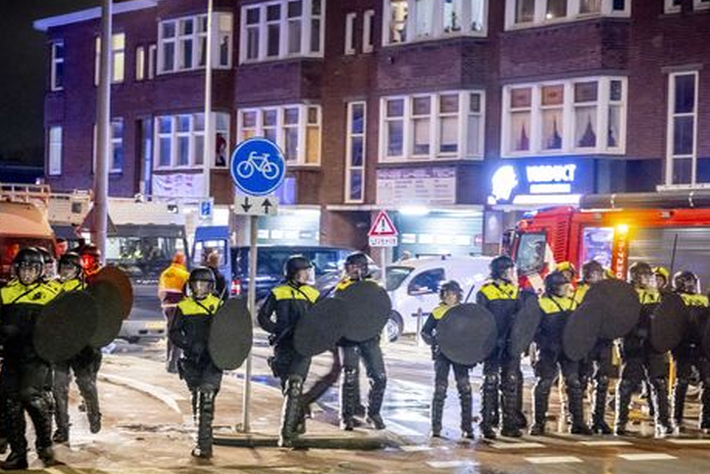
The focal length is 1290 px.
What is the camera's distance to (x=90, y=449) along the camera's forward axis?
12.0 meters

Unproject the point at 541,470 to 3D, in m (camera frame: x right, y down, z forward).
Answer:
(1.70, 2.13, 11.66)

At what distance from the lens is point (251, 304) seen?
13.2m

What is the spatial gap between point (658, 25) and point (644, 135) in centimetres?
271

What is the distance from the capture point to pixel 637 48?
3190cm

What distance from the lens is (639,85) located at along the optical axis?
104ft

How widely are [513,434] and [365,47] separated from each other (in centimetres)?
2670

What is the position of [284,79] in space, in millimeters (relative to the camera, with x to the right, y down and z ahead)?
(-2233, -4985, 40909)

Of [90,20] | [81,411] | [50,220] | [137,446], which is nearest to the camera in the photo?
[137,446]

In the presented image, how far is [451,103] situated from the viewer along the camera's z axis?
117 ft

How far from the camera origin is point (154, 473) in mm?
10496

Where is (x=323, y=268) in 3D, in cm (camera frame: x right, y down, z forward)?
(-71, 71, 2873)

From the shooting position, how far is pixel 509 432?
13890 millimetres

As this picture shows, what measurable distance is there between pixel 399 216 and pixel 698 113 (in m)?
10.3

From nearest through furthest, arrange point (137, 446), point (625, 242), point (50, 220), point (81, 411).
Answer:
1. point (137, 446)
2. point (81, 411)
3. point (625, 242)
4. point (50, 220)

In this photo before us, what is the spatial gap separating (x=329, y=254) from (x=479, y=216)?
782 centimetres

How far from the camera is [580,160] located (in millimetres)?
32332

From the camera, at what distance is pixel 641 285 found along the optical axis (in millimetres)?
14791

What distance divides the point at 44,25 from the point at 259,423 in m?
40.5

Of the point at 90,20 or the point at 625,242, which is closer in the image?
the point at 625,242

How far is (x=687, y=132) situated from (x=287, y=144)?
47.0ft

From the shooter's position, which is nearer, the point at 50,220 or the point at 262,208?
the point at 262,208

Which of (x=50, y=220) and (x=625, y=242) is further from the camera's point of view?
(x=50, y=220)
